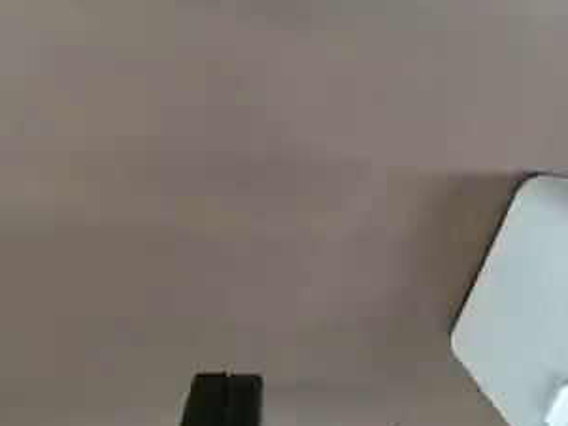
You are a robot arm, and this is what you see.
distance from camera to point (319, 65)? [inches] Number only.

14.4

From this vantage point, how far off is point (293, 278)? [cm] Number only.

42.4

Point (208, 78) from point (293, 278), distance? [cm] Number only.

13.3

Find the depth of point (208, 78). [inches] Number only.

13.8

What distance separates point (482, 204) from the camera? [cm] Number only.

44.7

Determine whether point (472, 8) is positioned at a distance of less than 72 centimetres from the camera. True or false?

True.

